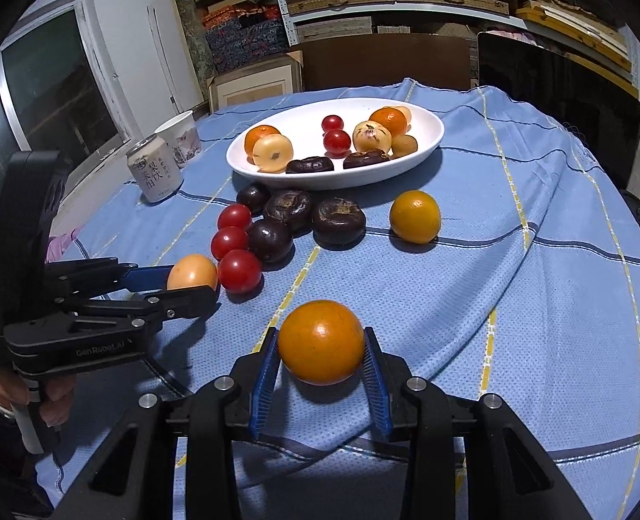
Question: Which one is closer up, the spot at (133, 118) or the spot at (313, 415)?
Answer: The spot at (313, 415).

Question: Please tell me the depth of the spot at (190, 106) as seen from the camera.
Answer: 1.275 m.

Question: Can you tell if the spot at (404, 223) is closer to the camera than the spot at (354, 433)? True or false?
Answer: False.

